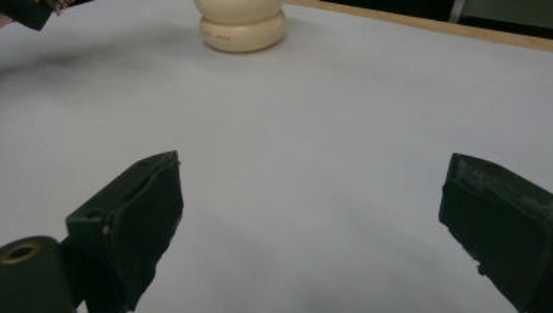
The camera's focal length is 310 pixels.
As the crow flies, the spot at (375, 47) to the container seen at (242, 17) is 15.1cm.
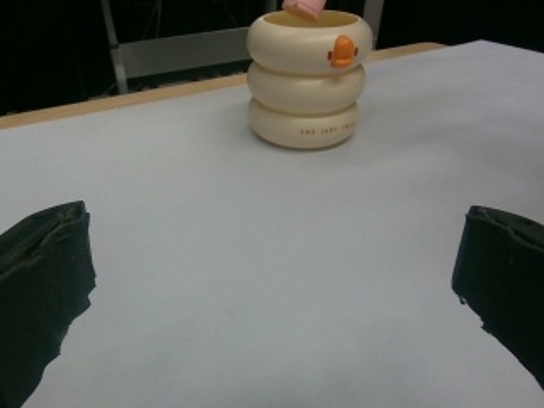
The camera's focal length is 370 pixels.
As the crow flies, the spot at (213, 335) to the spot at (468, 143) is 29.0cm.
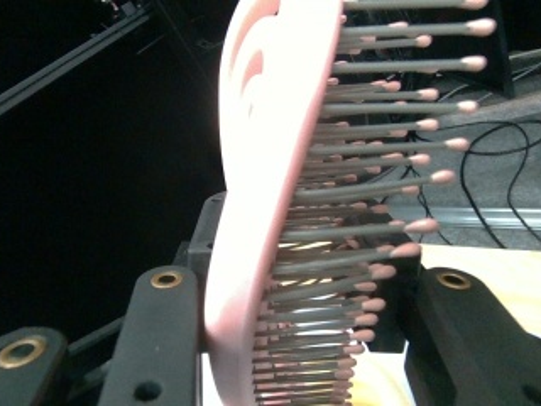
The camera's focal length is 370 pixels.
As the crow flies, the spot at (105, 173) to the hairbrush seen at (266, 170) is 115.7cm.
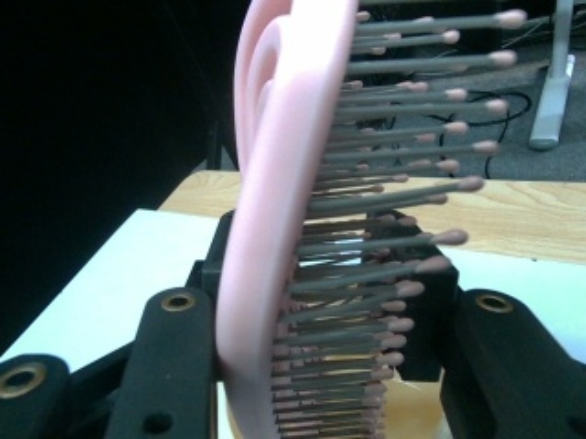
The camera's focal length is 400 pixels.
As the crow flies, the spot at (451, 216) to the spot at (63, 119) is 101.5cm.
